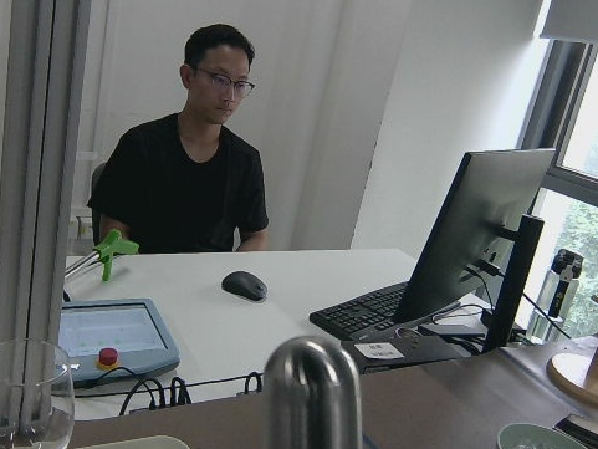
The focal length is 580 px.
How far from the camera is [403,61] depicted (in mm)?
2411

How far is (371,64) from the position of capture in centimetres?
249.1

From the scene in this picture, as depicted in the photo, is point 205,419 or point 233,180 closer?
point 205,419

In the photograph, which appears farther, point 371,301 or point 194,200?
point 194,200

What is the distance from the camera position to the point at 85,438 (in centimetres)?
63.9

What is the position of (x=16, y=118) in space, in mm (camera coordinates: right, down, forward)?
(-234, -88, 468)

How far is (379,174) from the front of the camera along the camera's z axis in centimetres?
255.3

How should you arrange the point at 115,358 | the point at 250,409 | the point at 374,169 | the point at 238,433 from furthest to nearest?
1. the point at 374,169
2. the point at 115,358
3. the point at 250,409
4. the point at 238,433

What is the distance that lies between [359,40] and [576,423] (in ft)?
6.622

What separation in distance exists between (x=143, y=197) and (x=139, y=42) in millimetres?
1172

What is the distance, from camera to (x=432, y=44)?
2.468m

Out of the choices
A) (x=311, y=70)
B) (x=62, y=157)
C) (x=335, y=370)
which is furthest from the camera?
(x=311, y=70)

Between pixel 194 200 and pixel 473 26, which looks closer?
pixel 194 200

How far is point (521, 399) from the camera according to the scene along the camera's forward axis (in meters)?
0.929

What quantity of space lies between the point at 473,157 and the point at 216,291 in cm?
64.9

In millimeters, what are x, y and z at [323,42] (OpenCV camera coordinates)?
(116, -847, 2684)

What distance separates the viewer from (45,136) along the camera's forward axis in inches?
19.12

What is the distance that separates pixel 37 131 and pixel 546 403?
2.759 feet

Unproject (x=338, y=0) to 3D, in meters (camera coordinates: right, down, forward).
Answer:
(0.181, -1.022, 2.627)

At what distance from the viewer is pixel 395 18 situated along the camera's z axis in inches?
93.65

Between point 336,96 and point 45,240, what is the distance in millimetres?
2251

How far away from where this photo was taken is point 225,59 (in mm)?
1591

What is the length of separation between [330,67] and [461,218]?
1.848 m
